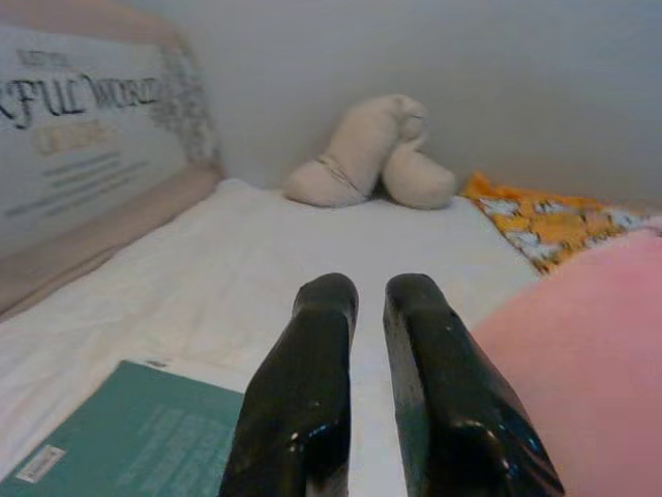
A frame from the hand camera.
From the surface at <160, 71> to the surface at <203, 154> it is 259 mm.
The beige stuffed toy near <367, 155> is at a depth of 1168 mm.
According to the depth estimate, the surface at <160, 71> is 1068 mm from the camera.
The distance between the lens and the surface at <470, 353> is 67 mm.
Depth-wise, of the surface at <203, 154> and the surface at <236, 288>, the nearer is the surface at <236, 288>.
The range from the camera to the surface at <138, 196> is 935 mm.
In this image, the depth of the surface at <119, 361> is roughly 492 mm.
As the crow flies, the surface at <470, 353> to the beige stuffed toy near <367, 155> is 1138 mm.
